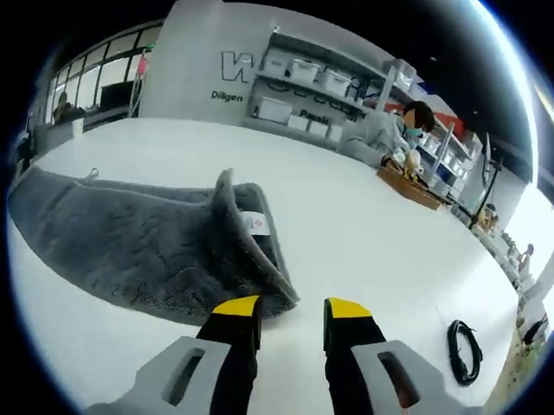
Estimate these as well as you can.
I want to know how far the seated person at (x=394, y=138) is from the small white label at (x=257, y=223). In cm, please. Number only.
114.0

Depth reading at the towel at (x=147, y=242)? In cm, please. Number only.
14.0

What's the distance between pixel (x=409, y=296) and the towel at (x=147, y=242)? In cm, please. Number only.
32.8

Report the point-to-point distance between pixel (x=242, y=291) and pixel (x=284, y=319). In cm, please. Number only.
4.6

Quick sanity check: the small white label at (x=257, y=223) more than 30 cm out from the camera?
No.

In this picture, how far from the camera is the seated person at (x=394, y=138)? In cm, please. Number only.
93.0

